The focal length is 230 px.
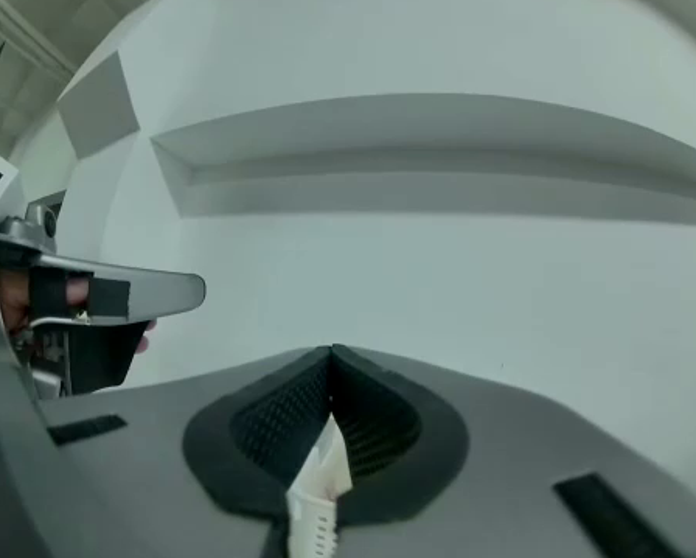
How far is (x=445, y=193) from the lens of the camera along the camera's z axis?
411 millimetres

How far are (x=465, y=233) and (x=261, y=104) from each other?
428mm

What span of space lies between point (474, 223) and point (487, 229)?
0.026m

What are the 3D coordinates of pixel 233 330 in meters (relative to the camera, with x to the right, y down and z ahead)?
(-0.232, 0.111, 0.453)

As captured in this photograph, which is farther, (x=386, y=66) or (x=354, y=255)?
(x=354, y=255)

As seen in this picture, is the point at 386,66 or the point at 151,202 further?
the point at 151,202

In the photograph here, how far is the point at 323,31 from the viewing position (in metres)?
0.244

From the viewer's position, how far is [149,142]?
0.350m

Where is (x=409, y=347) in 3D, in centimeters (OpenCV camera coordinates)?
(10.6, 12.0, 40.4)

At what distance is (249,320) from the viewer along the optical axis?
1.475 ft

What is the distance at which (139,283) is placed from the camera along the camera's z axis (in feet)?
0.300

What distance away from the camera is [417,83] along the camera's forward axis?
0.264 meters

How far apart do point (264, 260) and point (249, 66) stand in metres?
0.371

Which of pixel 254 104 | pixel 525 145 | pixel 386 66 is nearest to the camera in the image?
pixel 386 66

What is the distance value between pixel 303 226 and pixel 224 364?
1.095 ft

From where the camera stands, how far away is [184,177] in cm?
47.1

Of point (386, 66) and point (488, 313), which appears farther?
point (488, 313)

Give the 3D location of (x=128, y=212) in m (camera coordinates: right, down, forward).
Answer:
(-0.449, -0.118, 0.350)

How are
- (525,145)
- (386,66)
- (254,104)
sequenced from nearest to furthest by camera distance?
(386,66), (254,104), (525,145)

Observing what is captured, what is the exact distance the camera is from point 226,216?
18.60 inches

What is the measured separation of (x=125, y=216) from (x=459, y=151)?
699 millimetres

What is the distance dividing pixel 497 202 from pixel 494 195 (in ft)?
0.054

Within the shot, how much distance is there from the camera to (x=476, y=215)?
400mm
